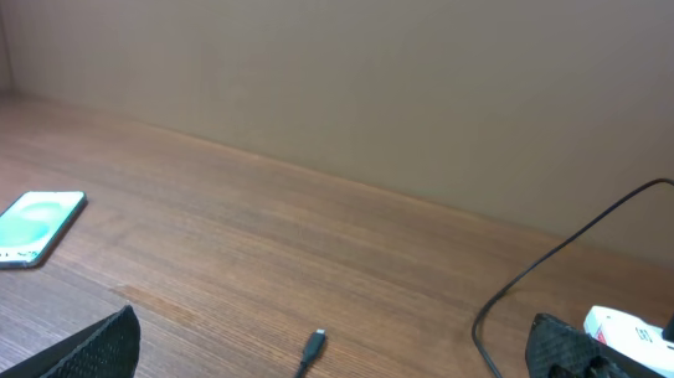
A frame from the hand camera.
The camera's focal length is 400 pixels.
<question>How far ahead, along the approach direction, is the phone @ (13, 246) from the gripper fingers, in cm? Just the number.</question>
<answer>26</answer>
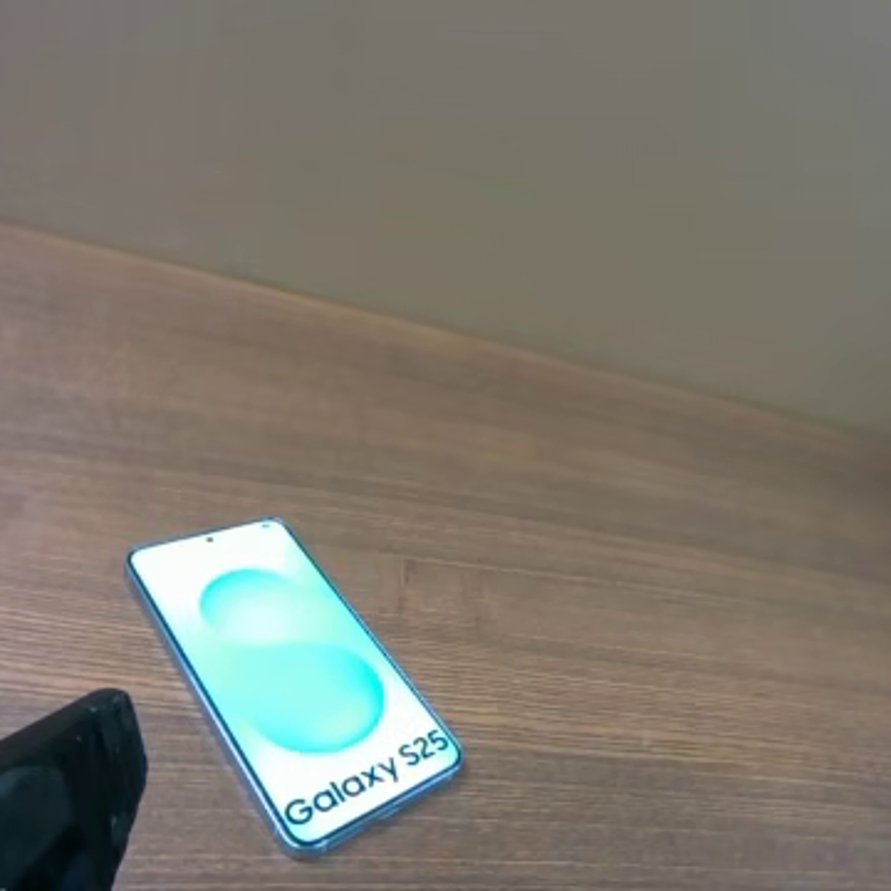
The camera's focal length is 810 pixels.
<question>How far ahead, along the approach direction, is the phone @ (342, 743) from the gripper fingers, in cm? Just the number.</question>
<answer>13</answer>
